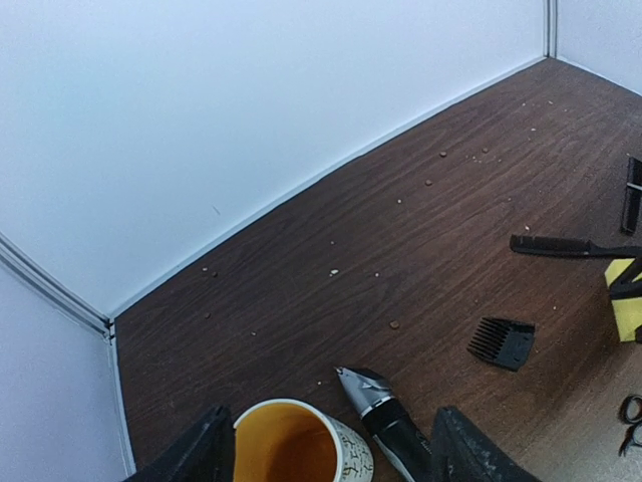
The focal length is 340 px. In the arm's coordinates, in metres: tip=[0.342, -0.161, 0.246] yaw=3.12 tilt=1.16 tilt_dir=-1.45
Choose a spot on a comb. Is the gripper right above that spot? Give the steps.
Comb: at (503, 341)
Where the gripper would land: (405, 466)
Offset right in the picture ≈ 0.108 m
Offset up in the picture ≈ 0.109 m
Picture right, in the arm's axes = (cos(yaw), sin(yaw)) = (cos(3.12), sin(3.12)) = (-1.000, 0.022)
Picture up, in the arm's axes = (-sin(yaw), cos(yaw)) = (-0.022, -1.000)
Move = offset right × picture right + offset up × picture up = 0.108 × (-1.000, 0.022) + 0.109 × (-0.022, -1.000) = (-0.110, -0.107) m
Target = tip + move = (0.342, -0.161) + (-0.110, -0.107) = (0.232, -0.268) m
Distance to move = √((-0.110)² + (-0.107)²) = 0.153 m
Lined up (within 0.02 m)? 0.153 ≥ 0.02, so no
